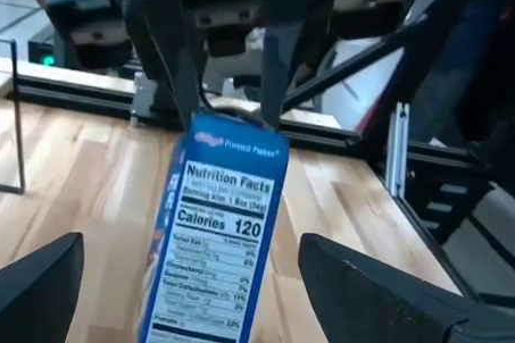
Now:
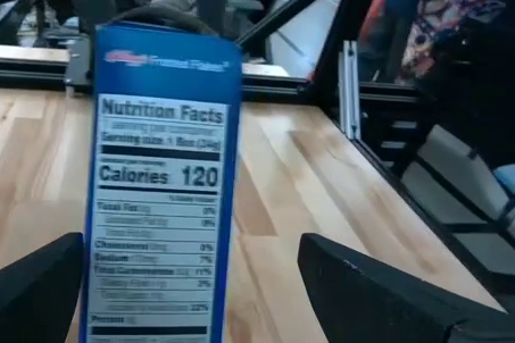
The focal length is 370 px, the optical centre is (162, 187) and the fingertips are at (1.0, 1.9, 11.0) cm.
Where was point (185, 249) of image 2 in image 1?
[229, 279]
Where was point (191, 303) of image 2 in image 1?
[227, 320]
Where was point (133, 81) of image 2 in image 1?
[211, 155]
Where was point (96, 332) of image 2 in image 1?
[155, 327]
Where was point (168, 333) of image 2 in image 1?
[207, 339]
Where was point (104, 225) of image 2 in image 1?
[174, 251]
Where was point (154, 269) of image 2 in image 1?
[204, 289]
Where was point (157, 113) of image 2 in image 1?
[224, 179]
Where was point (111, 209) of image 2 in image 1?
[182, 241]
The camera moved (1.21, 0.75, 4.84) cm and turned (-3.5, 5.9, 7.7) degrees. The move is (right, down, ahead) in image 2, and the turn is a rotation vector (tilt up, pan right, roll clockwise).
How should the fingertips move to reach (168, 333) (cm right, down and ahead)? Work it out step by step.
In image 1: (207, 339)
Lens distortion: small
Corrected for the turn = (207, 339) rotated by (3.5, -5.9, -7.7) degrees = (186, 307)
Disparity in y = 307 − 333 = -26 px
Pixels from centre = 307 − 187 = 120 px
Depth = (focal length × move down − pixels from centre × move ahead) ÷ disparity = (370 × 0.75 − 120 × 4.84) ÷ (-26) = (277.5 − 580.8) ÷ (-26) = -303.3 ÷ (-26) = 11.7 cm
Right of the camera = (x − centre x) × depth ÷ focal length = (168 − 162) × 11.7 ÷ 370 = 0.2 cm
Down from the camera = (y − centre y) × depth ÷ focal length = (333 − 187) × 11.7 ÷ 370 = 4.6 cm
From the fingertips = (right, down, depth) − fingertips = (0.2, 4.6, 11.7) − (1.0, 1.9, 11.0) = (-0.8, 2.7, 0.7) cm
Between the fingers? no
